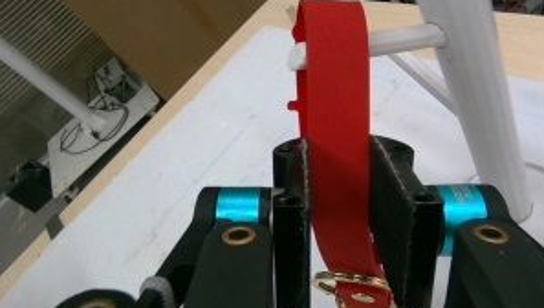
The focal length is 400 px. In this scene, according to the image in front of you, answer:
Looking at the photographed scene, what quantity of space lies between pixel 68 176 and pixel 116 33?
2.328ft

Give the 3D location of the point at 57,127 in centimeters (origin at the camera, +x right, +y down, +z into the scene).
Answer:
(-124.5, -15.5, 240.1)

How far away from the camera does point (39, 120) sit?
235.9cm

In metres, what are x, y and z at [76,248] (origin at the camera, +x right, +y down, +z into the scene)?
(-0.208, 0.101, 0.436)

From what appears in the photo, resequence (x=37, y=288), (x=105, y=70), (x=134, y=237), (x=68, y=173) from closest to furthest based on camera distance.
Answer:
(x=134, y=237) → (x=37, y=288) → (x=68, y=173) → (x=105, y=70)

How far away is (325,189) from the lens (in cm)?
10.3

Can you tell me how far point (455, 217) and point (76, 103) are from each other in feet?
7.092

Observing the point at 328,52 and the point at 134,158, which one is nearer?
the point at 328,52

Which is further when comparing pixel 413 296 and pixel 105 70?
pixel 105 70

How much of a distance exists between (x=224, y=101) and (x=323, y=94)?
1.193 ft

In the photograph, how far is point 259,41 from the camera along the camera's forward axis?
495 mm

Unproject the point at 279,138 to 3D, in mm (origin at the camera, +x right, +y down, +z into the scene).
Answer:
(7, -14, 358)

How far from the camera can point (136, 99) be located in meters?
2.001

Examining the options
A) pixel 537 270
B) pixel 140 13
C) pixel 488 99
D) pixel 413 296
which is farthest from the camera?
pixel 140 13

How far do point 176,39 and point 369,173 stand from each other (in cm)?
175.1

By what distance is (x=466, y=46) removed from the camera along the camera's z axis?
12.0cm

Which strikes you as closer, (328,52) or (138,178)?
(328,52)

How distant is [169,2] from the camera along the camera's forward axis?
1.643 m

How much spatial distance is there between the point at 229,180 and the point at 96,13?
144.5 centimetres

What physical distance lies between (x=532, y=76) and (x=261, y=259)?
29.0 cm

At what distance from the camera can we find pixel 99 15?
1549 millimetres

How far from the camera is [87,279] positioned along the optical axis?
0.389m

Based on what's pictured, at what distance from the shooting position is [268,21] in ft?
1.802
